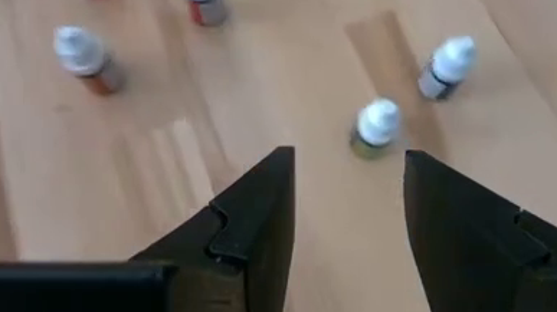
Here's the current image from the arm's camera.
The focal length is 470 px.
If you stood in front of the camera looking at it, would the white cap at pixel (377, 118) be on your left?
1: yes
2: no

1

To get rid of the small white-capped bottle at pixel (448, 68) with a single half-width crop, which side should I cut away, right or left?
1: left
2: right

2

